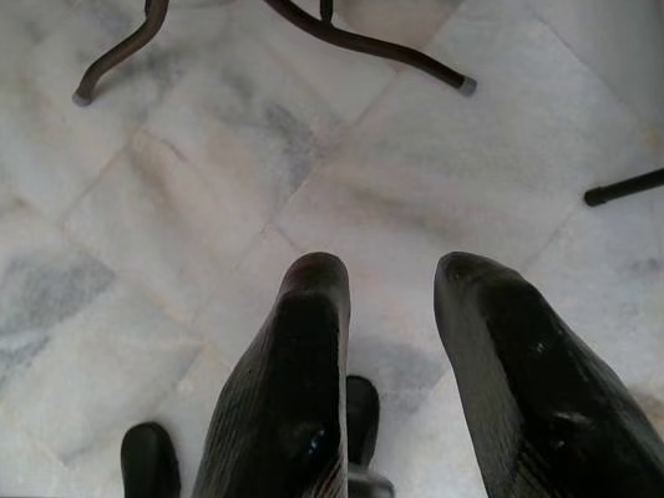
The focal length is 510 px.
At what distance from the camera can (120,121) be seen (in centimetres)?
80.0

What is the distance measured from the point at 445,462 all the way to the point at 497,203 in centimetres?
34.5

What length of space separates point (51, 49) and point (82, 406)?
1.986 ft

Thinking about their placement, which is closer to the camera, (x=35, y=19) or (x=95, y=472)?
(x=95, y=472)

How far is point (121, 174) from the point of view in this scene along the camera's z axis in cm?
77.6

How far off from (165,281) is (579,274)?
1.869 ft

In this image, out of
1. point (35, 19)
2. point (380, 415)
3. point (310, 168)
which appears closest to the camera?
point (380, 415)

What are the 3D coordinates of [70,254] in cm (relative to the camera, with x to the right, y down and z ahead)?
(-39.0, 0.9, 75.7)

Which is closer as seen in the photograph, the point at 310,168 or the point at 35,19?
the point at 310,168

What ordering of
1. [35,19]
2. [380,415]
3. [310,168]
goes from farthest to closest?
1. [35,19]
2. [310,168]
3. [380,415]

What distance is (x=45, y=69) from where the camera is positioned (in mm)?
861

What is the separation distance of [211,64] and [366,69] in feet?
0.819

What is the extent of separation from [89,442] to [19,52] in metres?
0.673

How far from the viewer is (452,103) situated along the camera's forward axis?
2.385 ft

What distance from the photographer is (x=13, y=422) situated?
71.1 centimetres

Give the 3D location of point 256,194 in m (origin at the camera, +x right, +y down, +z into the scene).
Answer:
(-0.110, -0.078, 0.736)

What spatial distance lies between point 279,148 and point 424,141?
21.2cm

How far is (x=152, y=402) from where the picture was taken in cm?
68.9

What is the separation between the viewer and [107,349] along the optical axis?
0.715m

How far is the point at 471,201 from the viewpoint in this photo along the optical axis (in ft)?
2.280

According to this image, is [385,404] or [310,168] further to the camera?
[310,168]

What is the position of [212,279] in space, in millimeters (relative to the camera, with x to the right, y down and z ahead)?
(-168, 44, 717)

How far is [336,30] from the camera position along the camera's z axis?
2.027 feet
